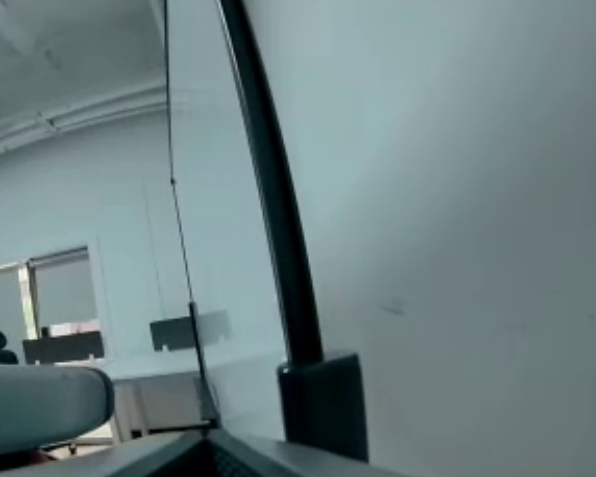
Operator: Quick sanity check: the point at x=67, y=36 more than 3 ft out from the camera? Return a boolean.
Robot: True
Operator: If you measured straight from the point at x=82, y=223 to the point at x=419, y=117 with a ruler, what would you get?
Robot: Approx. 8.4 ft.
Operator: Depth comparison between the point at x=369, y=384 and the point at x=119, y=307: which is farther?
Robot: The point at x=119, y=307.
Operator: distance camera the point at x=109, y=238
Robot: Approx. 7.2 ft.
